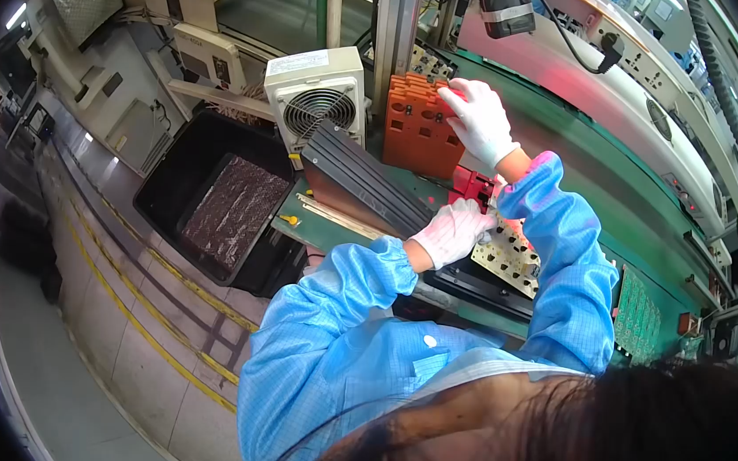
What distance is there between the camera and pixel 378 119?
560mm

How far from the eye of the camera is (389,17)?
320mm

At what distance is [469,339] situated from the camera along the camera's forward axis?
33.0cm

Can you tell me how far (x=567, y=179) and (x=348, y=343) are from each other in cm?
68.9

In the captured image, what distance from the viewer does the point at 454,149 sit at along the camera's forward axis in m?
0.485

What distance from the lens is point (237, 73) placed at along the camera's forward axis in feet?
1.964

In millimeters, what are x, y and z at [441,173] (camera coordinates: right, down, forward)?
(152, -118, 545)

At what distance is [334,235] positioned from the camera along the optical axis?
1.758 ft

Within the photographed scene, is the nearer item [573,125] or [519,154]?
[519,154]

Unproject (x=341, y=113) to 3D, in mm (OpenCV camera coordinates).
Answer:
(-45, -188, 408)

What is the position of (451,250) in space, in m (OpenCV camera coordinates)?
(0.114, 0.028, 0.362)

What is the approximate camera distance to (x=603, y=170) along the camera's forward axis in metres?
0.619

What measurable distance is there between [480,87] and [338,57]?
22.1cm

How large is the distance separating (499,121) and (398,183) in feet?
0.717

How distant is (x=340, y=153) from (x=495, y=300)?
1.229 feet

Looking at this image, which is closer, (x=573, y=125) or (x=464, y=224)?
(x=464, y=224)

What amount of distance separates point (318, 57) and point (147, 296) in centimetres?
173.4

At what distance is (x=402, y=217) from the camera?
475 mm

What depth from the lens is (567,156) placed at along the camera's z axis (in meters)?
0.631

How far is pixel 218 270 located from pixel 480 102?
1010 millimetres
